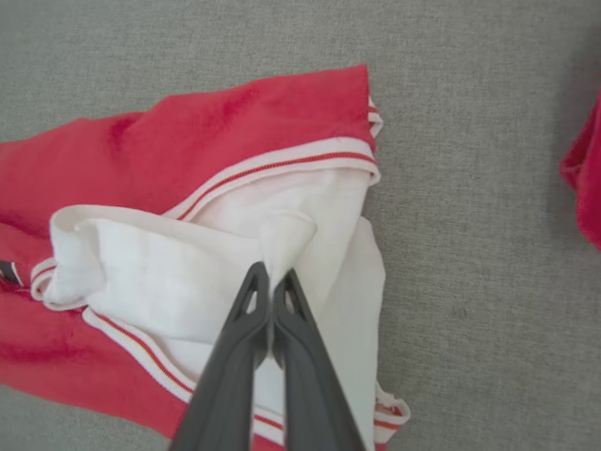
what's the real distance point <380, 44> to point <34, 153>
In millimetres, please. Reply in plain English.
Measured point to point, point <380, 44> and point <34, 153> are 210 millimetres apart.
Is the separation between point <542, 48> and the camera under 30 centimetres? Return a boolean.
true
